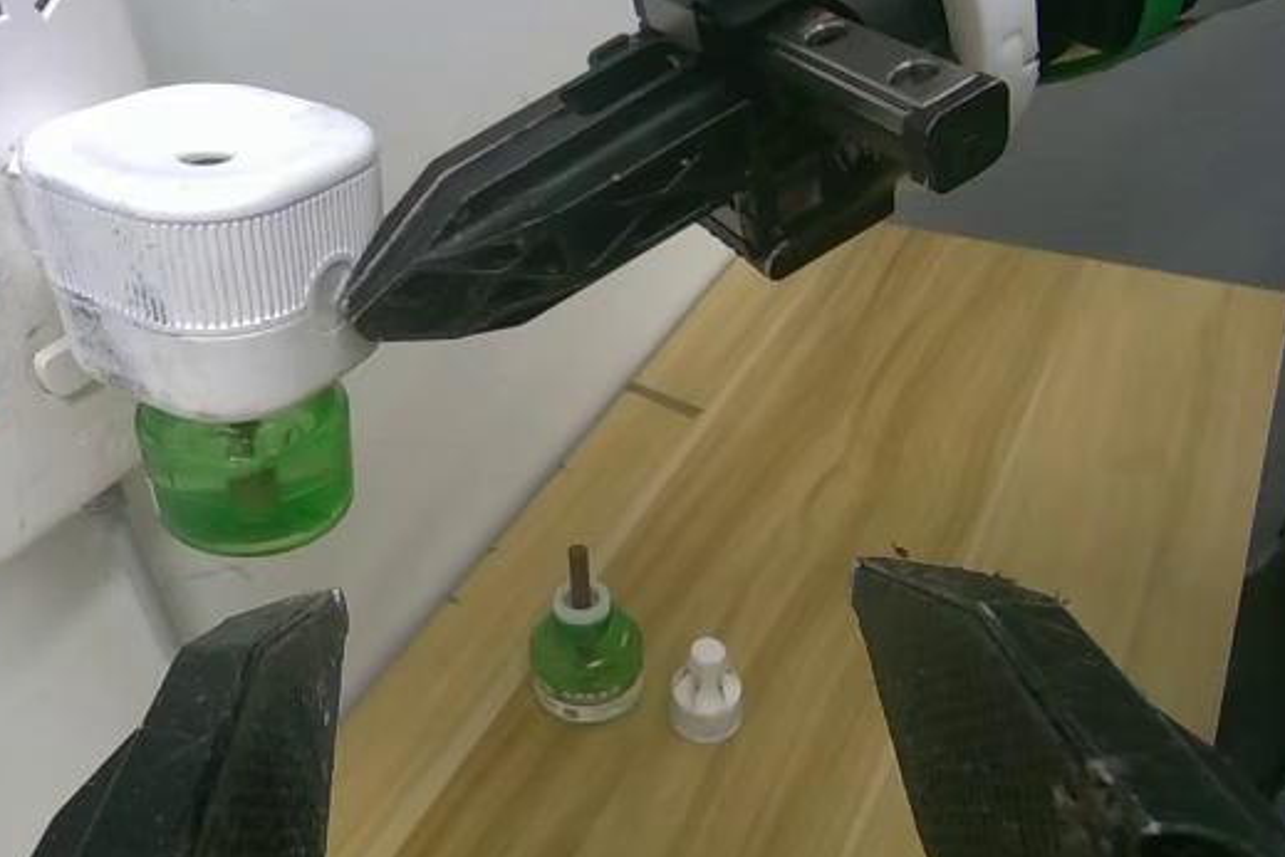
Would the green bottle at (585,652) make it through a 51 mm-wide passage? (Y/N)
Y
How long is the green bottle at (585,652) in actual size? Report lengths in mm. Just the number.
66
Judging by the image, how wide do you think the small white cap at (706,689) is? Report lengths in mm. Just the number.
26
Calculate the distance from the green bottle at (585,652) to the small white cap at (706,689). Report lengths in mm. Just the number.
47
